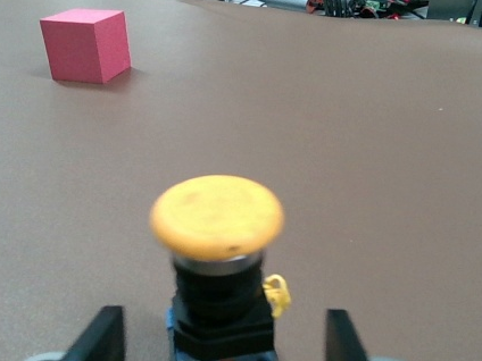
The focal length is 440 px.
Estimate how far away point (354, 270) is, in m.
0.211
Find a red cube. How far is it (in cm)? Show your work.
Location: (85, 40)
Edges: (47, 51), (127, 41)
Apparent size = √((127 - 47)² + (51 - 41)²) = 81 px
True size ≈ 7.8 cm
Distance from the camera = focal length · true size / apparent size = 440 · 7.8 / 81 = 42.4 cm
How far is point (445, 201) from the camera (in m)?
0.260
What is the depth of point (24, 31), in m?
0.626
